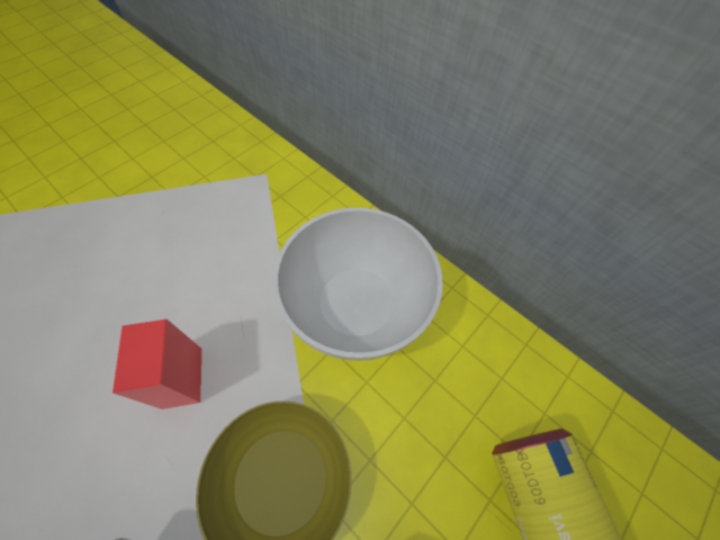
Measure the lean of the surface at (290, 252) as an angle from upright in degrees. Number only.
11
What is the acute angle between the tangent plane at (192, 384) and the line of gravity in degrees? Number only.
0
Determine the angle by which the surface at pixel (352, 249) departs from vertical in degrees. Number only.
42
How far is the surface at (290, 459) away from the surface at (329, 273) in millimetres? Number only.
149
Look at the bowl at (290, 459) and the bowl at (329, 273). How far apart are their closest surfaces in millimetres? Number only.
36
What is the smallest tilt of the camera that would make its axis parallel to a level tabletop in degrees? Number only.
61
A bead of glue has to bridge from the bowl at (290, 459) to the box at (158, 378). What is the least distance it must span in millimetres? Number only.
35
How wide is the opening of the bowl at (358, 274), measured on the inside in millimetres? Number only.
120
